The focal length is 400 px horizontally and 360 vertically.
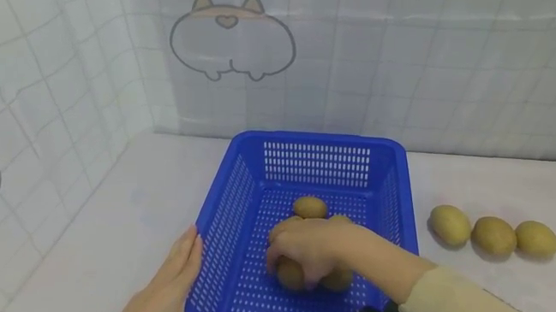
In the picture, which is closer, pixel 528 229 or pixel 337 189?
pixel 528 229

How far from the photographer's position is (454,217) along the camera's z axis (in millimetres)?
584

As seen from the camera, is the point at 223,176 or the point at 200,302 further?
the point at 223,176

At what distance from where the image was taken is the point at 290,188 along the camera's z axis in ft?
2.230

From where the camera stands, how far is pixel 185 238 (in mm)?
492

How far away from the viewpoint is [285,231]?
496 millimetres

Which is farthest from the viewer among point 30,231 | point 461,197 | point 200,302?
point 461,197

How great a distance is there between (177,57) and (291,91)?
20.7cm

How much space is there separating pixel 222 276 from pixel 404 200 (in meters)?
0.260

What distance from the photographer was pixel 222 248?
55.2 centimetres

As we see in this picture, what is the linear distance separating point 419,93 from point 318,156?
195 millimetres

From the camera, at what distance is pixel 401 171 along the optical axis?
567 mm

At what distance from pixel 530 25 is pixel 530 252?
0.331 meters

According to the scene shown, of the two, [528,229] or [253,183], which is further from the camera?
[253,183]

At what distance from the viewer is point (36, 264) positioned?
59.7 cm

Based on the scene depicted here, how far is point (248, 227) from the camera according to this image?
621 mm

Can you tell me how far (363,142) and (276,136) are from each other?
13.6 cm

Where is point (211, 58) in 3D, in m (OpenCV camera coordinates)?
(-0.111, -0.181, 0.645)

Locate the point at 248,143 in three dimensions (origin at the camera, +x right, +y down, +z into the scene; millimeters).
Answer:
(-48, -23, 639)

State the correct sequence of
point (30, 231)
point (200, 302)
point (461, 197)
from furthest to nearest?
point (461, 197)
point (30, 231)
point (200, 302)

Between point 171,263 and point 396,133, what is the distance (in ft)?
1.436

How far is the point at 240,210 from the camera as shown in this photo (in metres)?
0.618

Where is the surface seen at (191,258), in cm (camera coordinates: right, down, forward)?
(-9.9, 12.7, 46.5)
